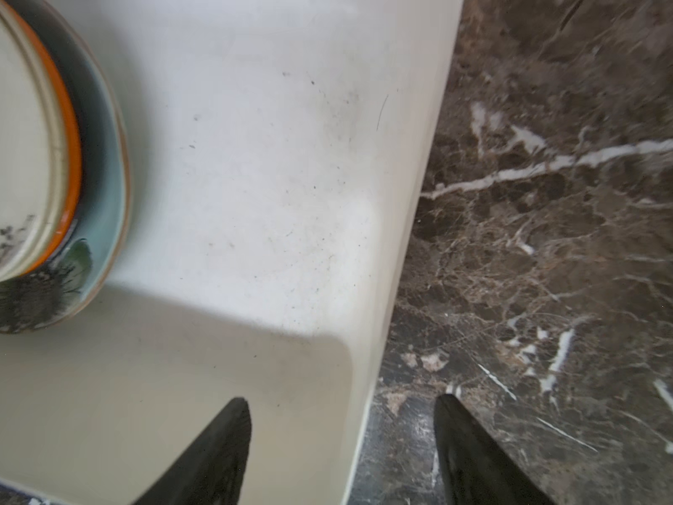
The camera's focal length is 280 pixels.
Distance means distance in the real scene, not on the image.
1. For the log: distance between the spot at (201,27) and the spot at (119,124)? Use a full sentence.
The distance from the spot at (201,27) to the spot at (119,124) is 2.8 inches.
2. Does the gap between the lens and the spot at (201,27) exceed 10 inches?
no
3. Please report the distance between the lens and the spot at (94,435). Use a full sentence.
From the viewpoint of this photo, the spot at (94,435) is 6.2 inches away.
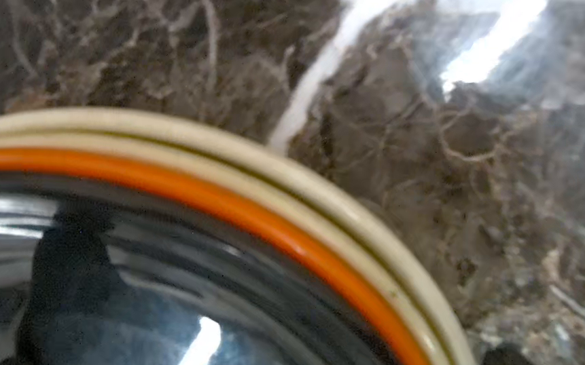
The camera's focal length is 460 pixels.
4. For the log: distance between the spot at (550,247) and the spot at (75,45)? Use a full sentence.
The distance from the spot at (550,247) to the spot at (75,45) is 4.2 inches.
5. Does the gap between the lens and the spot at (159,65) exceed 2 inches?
yes
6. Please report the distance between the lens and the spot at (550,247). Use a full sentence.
From the viewpoint of this photo, the spot at (550,247) is 4.0 inches away.
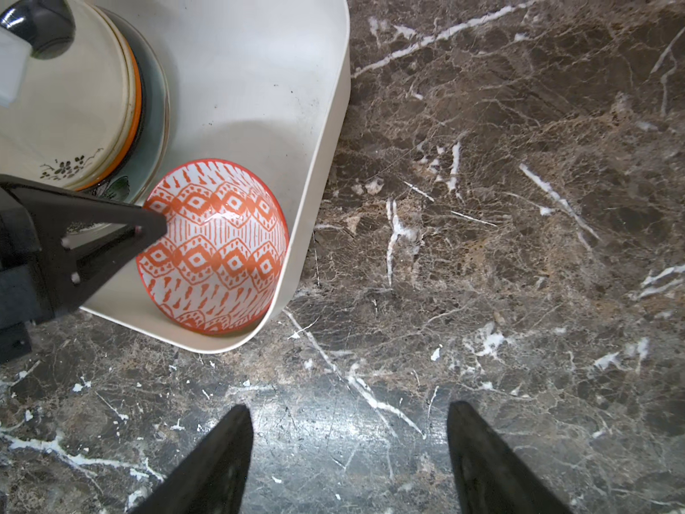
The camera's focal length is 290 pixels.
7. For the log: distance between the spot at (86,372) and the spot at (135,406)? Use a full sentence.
The distance from the spot at (86,372) to the spot at (135,406) is 2.4 inches.
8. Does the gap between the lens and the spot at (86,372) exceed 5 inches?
yes
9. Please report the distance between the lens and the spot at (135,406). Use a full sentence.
From the viewpoint of this photo, the spot at (135,406) is 11.3 inches away.
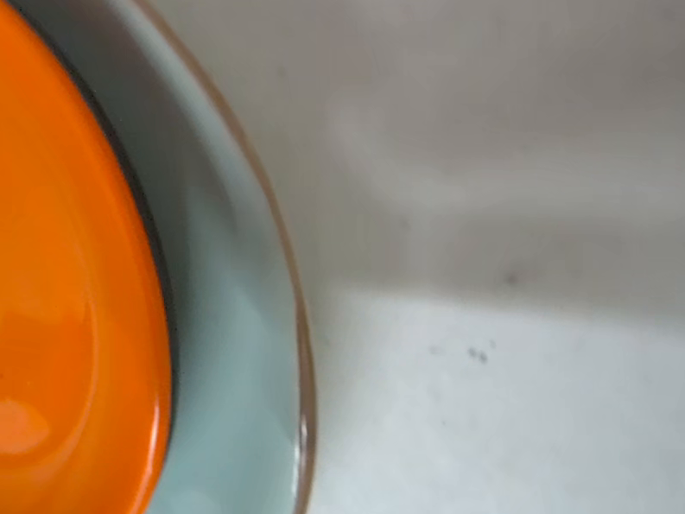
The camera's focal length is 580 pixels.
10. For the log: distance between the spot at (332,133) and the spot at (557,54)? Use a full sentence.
The distance from the spot at (332,133) to the spot at (557,54) is 1.4 inches.
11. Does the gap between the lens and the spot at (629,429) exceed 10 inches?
no
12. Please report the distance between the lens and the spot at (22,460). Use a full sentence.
From the viewpoint of this photo, the spot at (22,460) is 5.1 inches away.
